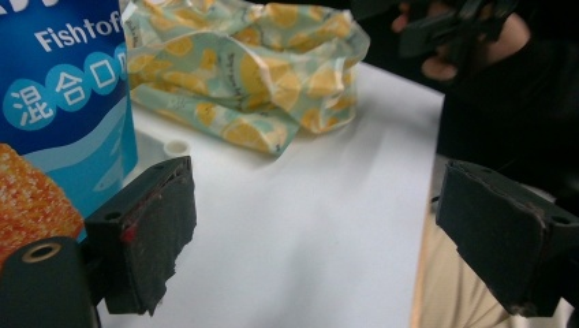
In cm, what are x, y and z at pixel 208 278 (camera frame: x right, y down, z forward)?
(-4.6, 6.6, 17.0)

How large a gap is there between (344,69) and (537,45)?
18.3 cm

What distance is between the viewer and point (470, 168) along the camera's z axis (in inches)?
3.41

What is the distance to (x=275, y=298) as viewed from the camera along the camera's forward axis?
17.0 centimetres

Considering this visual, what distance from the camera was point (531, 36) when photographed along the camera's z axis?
0.919 ft

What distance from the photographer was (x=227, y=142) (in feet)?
0.860

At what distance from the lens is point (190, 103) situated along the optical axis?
256 mm

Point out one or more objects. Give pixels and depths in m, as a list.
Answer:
- cloth bag [251,62]: 0.248 m
- snack bag [60,89]: 0.105 m

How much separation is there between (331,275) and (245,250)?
0.057 metres

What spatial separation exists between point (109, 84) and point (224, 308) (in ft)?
0.408

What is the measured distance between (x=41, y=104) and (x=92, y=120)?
0.020 metres

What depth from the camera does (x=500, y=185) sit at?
78mm

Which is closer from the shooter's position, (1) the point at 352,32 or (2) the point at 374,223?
(2) the point at 374,223

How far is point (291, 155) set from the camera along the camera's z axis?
0.272 metres

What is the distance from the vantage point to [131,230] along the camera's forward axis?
2.41 inches

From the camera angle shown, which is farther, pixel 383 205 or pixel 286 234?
pixel 383 205

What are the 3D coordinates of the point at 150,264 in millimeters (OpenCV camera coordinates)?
(-32, 23, 68)
